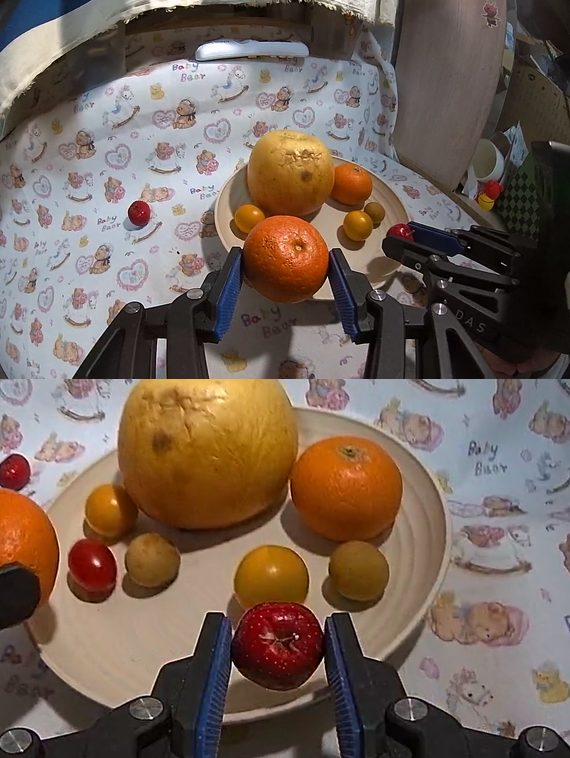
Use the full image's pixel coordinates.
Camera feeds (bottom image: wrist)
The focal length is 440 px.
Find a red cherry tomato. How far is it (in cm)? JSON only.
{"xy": [92, 564], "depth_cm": 17.9}
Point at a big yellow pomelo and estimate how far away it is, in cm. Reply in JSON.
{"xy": [208, 440], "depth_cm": 17.0}
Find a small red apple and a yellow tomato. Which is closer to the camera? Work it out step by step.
Small red apple: at (278, 645), depth ≈ 11.1 cm
Yellow tomato: at (271, 575), depth ≈ 15.5 cm
Compare the depths: 11.1 < 15.5
Closer to the camera: small red apple
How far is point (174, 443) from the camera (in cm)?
17.0
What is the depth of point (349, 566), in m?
0.16
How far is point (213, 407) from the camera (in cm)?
17.0
